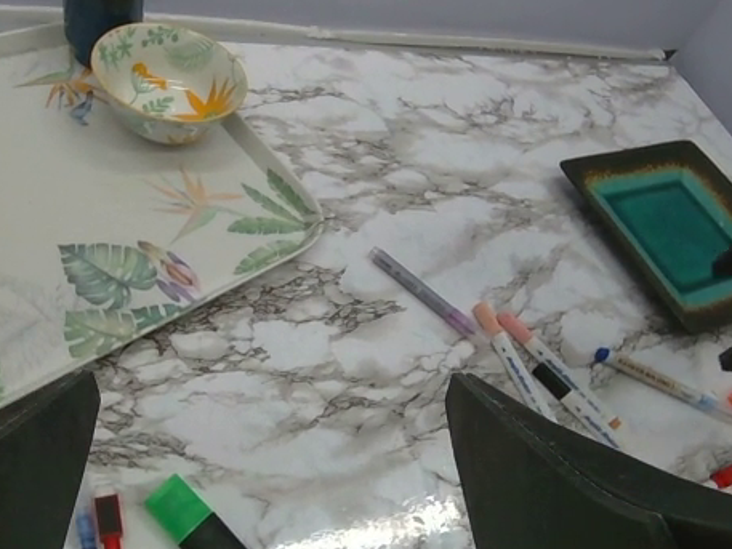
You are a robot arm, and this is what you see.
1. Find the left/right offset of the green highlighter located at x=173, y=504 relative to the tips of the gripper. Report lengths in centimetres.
6.4 left
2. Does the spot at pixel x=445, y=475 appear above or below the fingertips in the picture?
below
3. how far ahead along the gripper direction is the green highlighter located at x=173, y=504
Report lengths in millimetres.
62
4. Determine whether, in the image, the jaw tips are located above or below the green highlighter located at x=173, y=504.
above
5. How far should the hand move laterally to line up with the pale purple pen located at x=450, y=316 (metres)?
0.128 right
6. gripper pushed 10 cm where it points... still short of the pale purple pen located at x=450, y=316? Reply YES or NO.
YES
